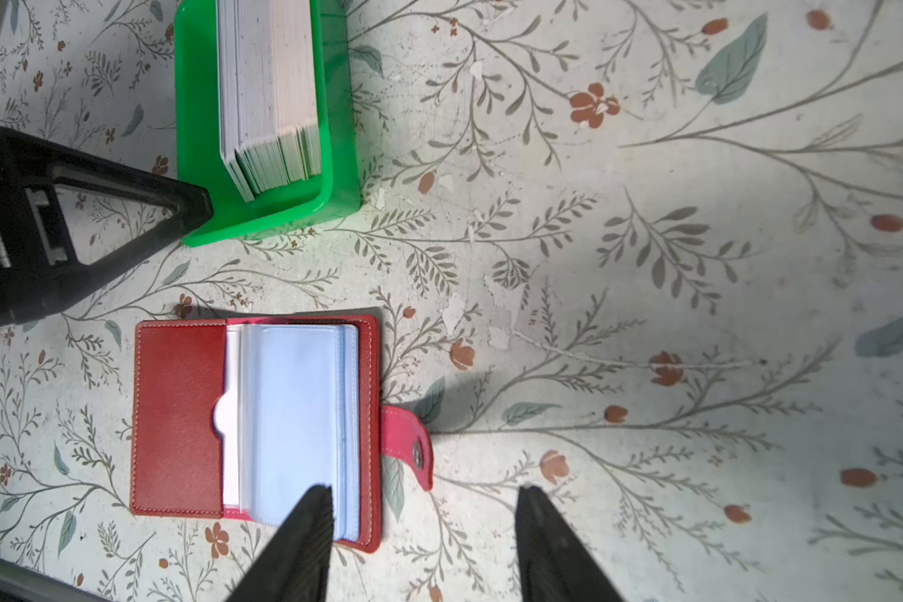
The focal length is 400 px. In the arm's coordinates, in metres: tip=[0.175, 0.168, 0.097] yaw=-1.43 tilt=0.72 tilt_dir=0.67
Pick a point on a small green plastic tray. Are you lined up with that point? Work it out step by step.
Small green plastic tray: at (324, 197)
Spot straight below the gripper: (504, 430)
Gap right in the picture: about -0.063 m
Gap up in the picture: about 0.094 m
Picture right, in the arm's axes = (cos(yaw), sin(yaw)) = (cos(-1.43), sin(-1.43)) = (0.140, -0.990)
Picture up, in the arm's axes = (-sin(yaw), cos(yaw)) = (0.990, 0.140)
Move = gap right * picture right + gap up * picture up = -0.063 * (0.140, -0.990) + 0.094 * (0.990, 0.140) = (0.084, 0.076) m
New position = tip + move = (0.175, 0.168) + (0.084, 0.076) = (0.259, 0.244) m
Length of the move = sqrt(0.084^2 + 0.076^2) = 0.113 m
Lined up (within 0.02 m)? 0.113 >= 0.02, so no
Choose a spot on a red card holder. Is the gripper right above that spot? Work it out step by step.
Red card holder: at (178, 371)
Spot straight below the gripper: (504, 430)
Gap right in the picture: about -0.187 m
Gap up in the picture: about 0.021 m
Picture right, in the arm's axes = (cos(yaw), sin(yaw)) = (cos(-1.43), sin(-1.43)) = (0.140, -0.990)
Picture up, in the arm's axes = (-sin(yaw), cos(yaw)) = (0.990, 0.140)
Move = gap right * picture right + gap up * picture up = -0.187 * (0.140, -0.990) + 0.021 * (0.990, 0.140) = (-0.005, 0.188) m
New position = tip + move = (0.175, 0.168) + (-0.005, 0.188) = (0.170, 0.356) m
Length of the move = sqrt((-0.005)^2 + 0.188^2) = 0.188 m
Lined up (within 0.02 m)? 0.188 >= 0.02, so no
